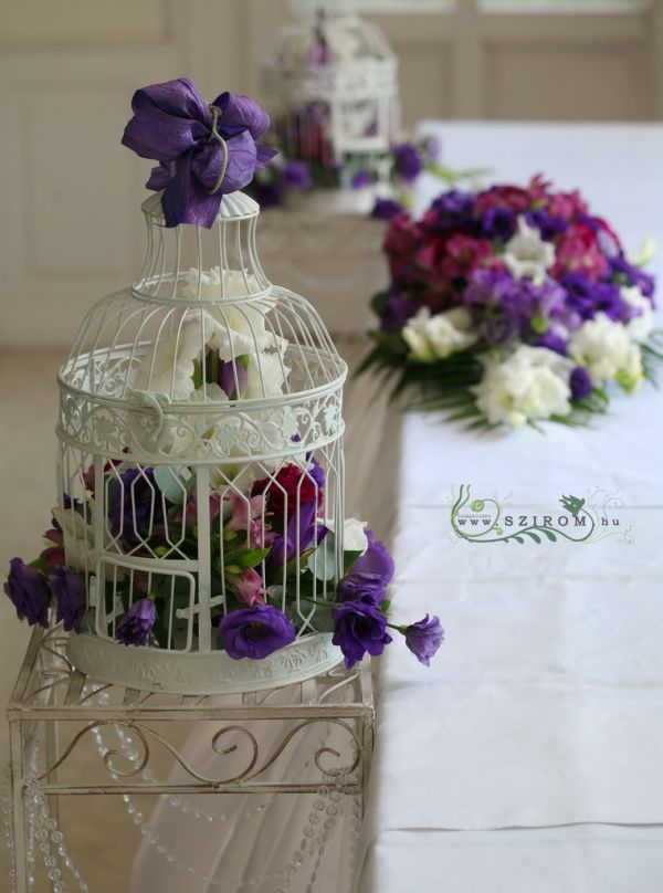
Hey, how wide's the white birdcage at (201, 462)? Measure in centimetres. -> 23.3 centimetres wide.
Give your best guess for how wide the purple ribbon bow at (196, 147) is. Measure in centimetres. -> Around 10.9 centimetres, I'd say.
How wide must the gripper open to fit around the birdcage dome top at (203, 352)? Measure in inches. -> Around 8.8 inches, I'd say.
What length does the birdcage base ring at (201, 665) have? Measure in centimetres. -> 21.6 centimetres.
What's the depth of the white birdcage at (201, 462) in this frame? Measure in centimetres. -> I'd say 161.1 centimetres.
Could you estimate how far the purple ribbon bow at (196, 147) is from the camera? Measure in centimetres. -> Maybe 160.1 centimetres.
